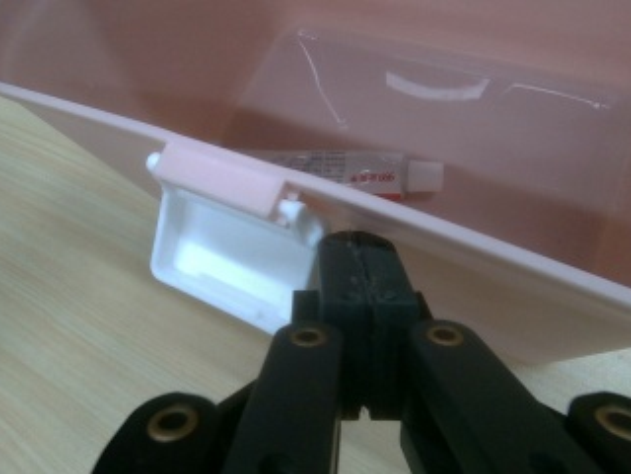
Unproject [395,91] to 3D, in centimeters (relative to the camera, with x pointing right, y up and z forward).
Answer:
(4.3, 7.8, 23.1)

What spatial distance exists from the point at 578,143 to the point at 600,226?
4.1cm

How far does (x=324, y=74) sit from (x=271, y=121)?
0.135ft

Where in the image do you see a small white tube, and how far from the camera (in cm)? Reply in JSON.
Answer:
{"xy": [359, 174], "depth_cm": 20.5}

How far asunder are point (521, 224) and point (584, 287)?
0.447 feet

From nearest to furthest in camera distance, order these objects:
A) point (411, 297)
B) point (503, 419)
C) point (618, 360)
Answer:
point (503, 419) → point (411, 297) → point (618, 360)

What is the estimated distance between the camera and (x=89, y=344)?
22.9 centimetres

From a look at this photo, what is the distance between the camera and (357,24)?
0.243 m

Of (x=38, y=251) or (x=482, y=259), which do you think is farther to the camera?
(x=38, y=251)

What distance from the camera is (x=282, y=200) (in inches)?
3.41

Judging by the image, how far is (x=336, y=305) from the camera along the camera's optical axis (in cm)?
7.5

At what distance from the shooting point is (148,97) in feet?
0.683

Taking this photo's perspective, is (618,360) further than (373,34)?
No

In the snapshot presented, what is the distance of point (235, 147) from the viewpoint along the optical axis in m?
0.244

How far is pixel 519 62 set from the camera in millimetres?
218

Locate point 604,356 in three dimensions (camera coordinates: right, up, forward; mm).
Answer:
(119, -49, 176)

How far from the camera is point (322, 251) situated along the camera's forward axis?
0.091 m

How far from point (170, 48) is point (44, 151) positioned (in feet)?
0.440
